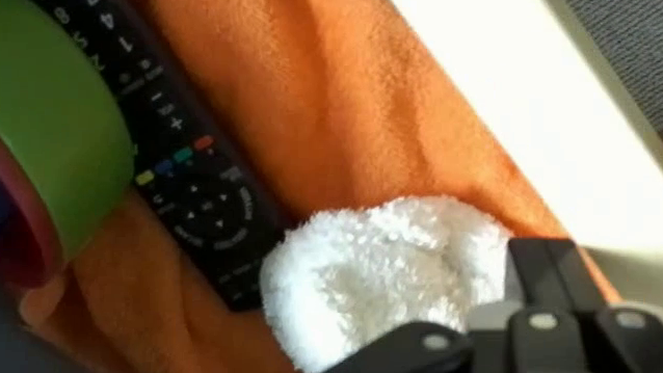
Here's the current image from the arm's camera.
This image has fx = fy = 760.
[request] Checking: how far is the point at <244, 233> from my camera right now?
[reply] about 32.9 cm
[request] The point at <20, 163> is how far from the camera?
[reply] about 25.4 cm
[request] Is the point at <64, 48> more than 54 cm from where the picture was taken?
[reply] no
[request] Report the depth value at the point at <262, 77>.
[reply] about 31.5 cm
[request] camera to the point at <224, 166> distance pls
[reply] about 31.8 cm
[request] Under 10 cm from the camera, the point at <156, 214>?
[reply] no
